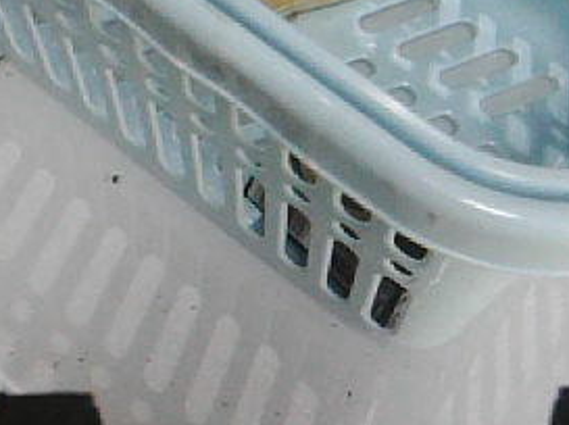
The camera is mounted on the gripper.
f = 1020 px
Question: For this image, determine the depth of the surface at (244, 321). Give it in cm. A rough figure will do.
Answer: ~39 centimeters

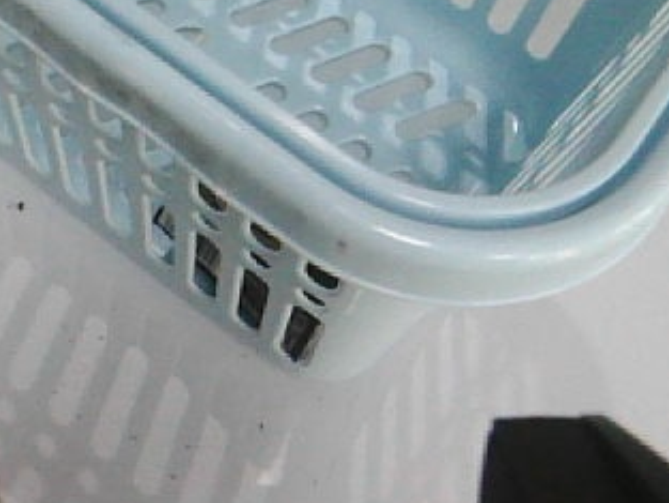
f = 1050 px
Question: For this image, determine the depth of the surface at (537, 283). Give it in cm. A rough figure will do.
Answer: ~23 centimeters

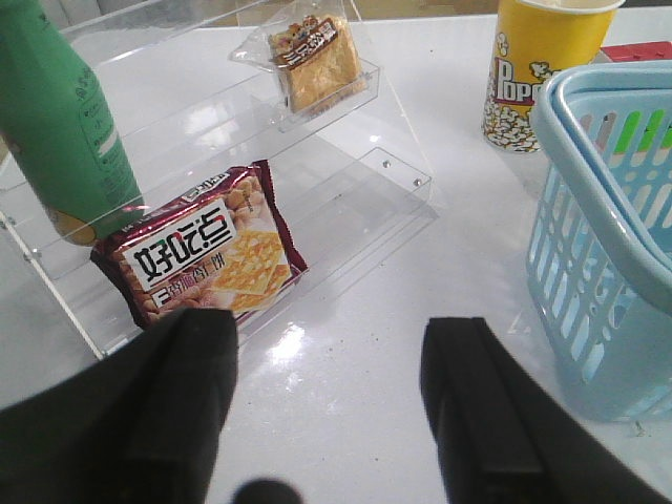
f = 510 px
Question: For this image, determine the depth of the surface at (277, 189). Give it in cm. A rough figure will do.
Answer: ~58 centimeters

